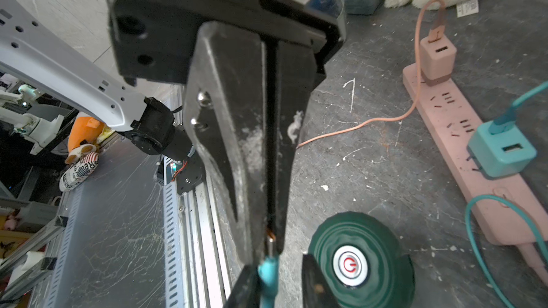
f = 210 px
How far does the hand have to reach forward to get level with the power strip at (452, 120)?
The fingertips would draw level with the power strip at (452, 120) after a forward move of 174 millimeters.
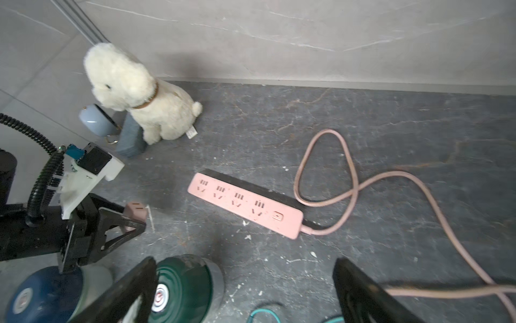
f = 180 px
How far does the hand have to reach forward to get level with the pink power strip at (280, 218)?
The fingertips would draw level with the pink power strip at (280, 218) after a forward move of 164 millimeters.
